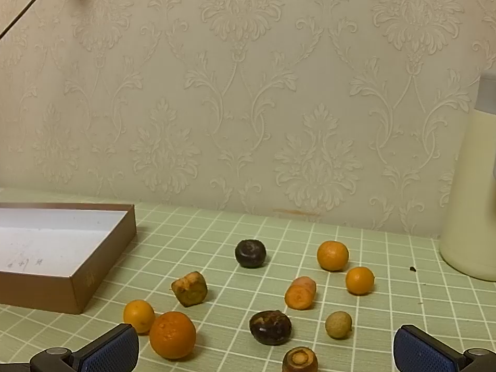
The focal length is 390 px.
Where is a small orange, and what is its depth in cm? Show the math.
Position in the image: (173, 331)
Edge pixels: (172, 311), (172, 359)
Apparent span = 359 - 311 = 48 px
Actual span ~ 4.3 cm
Distance from the camera = focal length * actual span / apparent span = 390 * 4.3 / 48 = 34.9 cm
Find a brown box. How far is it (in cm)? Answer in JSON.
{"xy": [52, 253], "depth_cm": 50.1}
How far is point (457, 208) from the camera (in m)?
0.48
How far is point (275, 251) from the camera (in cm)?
54.0
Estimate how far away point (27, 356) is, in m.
0.31
